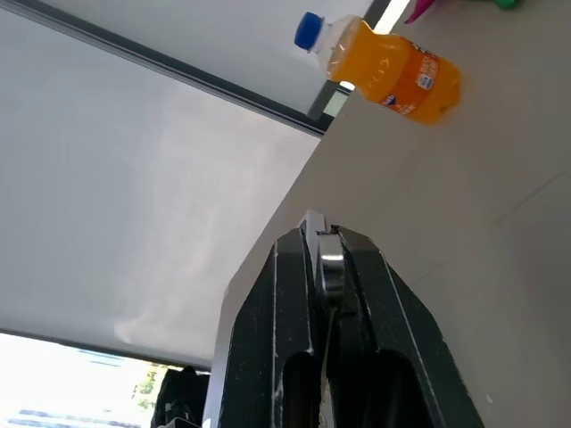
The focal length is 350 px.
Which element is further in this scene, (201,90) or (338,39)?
(201,90)

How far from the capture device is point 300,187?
70.2 cm

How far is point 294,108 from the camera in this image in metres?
0.82

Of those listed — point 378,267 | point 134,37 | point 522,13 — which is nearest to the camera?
point 378,267

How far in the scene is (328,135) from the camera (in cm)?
64.4

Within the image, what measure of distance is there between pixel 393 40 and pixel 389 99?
52mm

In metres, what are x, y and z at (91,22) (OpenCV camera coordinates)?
(-0.394, -0.392, 0.714)

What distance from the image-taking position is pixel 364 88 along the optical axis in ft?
1.11

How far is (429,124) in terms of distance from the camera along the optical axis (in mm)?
369

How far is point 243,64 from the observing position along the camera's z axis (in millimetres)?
759

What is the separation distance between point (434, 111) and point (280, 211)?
0.46 meters

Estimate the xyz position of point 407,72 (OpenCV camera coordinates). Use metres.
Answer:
(0.114, -0.128, 0.318)

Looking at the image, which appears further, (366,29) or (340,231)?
(366,29)

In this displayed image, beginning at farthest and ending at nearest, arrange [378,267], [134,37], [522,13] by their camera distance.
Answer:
[134,37]
[522,13]
[378,267]

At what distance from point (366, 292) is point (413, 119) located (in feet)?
1.10

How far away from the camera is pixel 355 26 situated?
312 millimetres

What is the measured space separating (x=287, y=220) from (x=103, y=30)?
553 millimetres

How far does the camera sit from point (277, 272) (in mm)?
72

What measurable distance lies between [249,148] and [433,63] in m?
0.64

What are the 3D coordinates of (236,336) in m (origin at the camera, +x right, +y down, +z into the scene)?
(-0.008, 0.022, 0.061)

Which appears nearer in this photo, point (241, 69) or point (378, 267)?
point (378, 267)

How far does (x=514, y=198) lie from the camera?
24.6 cm

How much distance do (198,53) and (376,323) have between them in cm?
80.0
